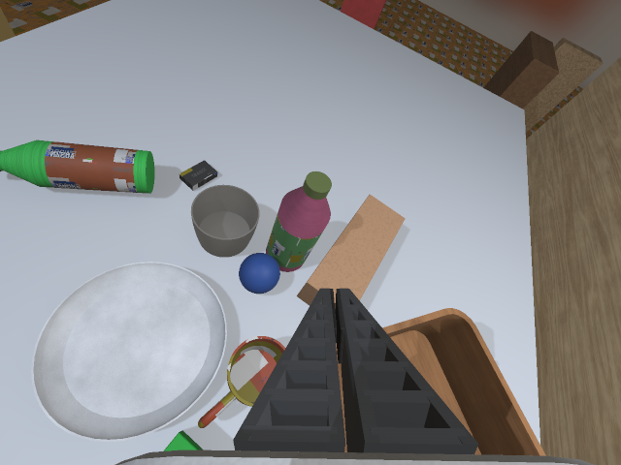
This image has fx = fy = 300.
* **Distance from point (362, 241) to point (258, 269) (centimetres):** 16.3
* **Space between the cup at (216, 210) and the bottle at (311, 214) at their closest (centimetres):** 2.2
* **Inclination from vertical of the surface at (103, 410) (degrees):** 88
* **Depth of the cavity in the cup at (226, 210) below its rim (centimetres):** 5.8
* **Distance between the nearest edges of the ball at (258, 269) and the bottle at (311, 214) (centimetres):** 0.5
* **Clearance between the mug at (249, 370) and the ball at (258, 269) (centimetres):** 6.4
